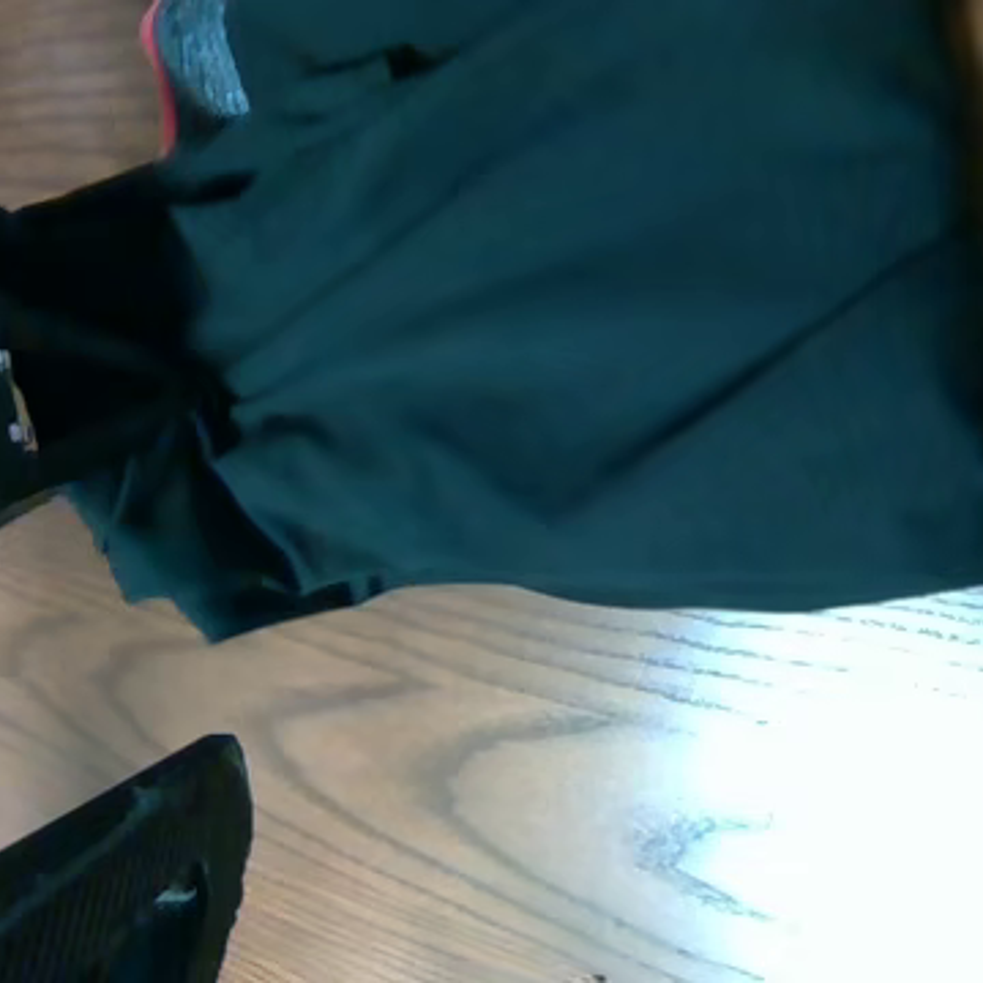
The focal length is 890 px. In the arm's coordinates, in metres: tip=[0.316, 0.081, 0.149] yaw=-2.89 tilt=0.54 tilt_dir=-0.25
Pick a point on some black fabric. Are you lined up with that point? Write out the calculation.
Black fabric: pixel (574, 288)
Going straight down, the gripper lands at: (903, 535)
Error right in the picture ≈ -0.094 m
Error up in the picture ≈ 0.062 m
Picture right, in the arm's axes = (cos(yaw), sin(yaw)) = (cos(-2.89), sin(-2.89)) = (-0.969, -0.249)
Picture up, in the arm's axes = (-sin(yaw), cos(yaw)) = (0.249, -0.969)
Move = error right · picture right + error up · picture up = -0.094 · (-0.969, -0.249) + 0.062 · (0.249, -0.969) = (0.107, -0.037) m
Goal = tip + move = (0.316, 0.081) + (0.107, -0.037) = (0.423, 0.044) m
Distance to move = √(0.107² + (-0.037)²) = 0.113 m
Lined up (within 0.02 m)? 0.113 ≥ 0.02, so no
